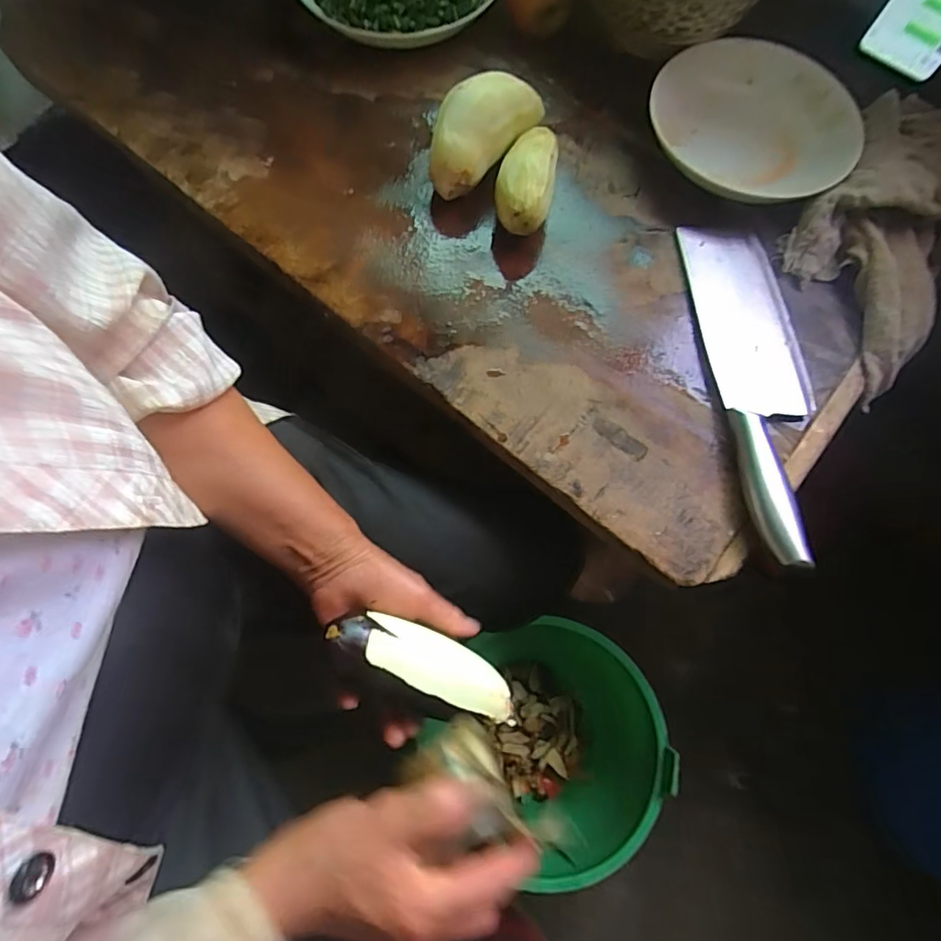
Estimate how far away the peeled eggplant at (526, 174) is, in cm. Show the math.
Edge pixels: (536, 126), (523, 236)
True size ≈ 9.0 cm
Size in the image = √((536 - 523)² + (236 - 126)²) = 111 px
Focal length ≈ 530 px
Depth = focal length × true size / size in the image = 530 × 9.0 / 111 = 43.0 cm
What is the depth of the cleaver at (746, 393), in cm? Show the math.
Edge pixels: (715, 231), (810, 568)
True size ≈ 26.0 cm
Size in the image = √((810 - 715)² + (568 - 231)²) = 350 px
Depth = focal length × true size / size in the image = 530 × 26.0 / 350 = 39.4 cm
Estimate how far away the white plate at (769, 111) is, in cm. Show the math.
Edge pixels: (650, 120), (862, 120)
True size ≈ 18.5 cm
Size in the image = 862 - 650 = 212 px
Depth = focal length × true size / size in the image = 530 × 18.5 / 212 = 46.2 cm
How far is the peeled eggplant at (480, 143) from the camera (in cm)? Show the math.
Edge pixels: (433, 187), (535, 90)
True size ≈ 11.7 cm
Size in the image = √((535 - 433)² + (187 - 90)²) = 141 px
Depth = focal length × true size / size in the image = 530 × 11.7 / 141 = 44.0 cm
